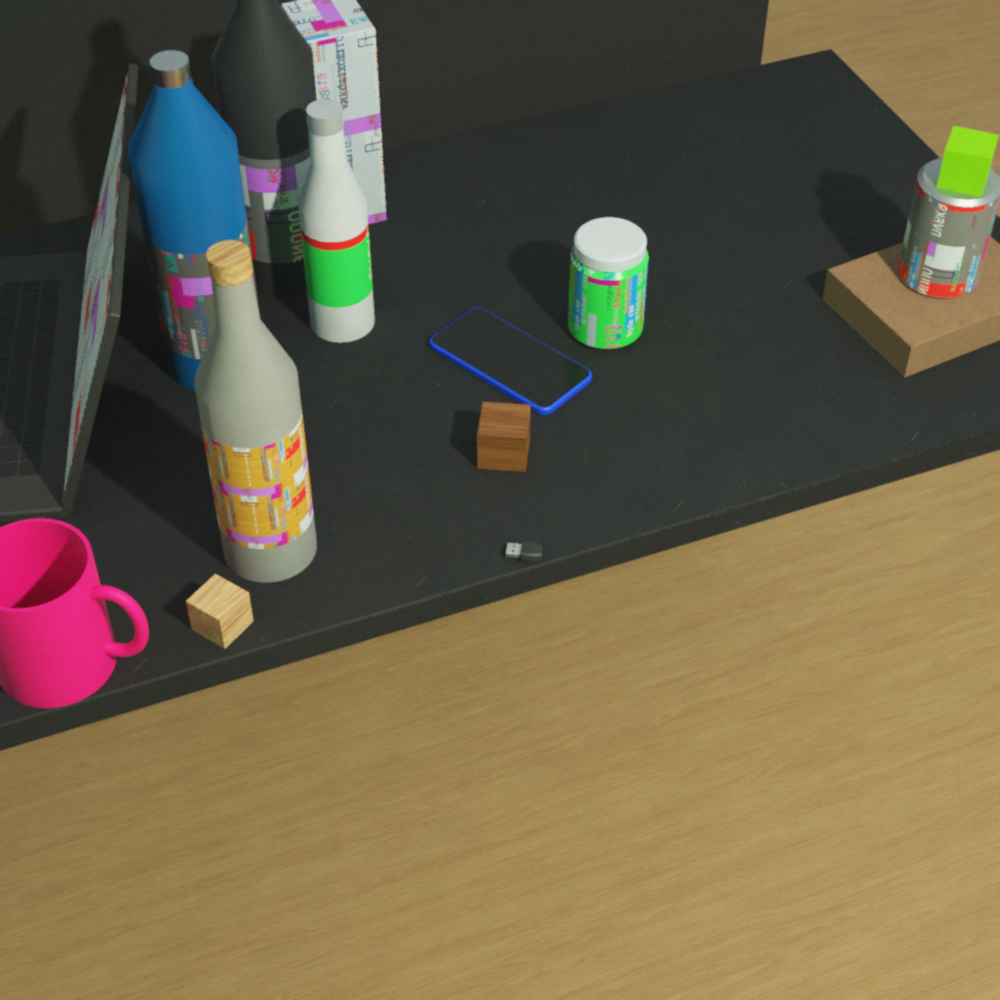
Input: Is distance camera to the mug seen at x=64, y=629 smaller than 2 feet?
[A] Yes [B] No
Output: B
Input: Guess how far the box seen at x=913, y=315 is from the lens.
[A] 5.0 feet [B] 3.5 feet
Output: A
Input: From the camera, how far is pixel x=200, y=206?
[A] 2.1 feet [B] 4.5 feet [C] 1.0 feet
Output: B
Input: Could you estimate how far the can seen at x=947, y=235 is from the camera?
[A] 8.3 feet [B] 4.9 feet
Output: B
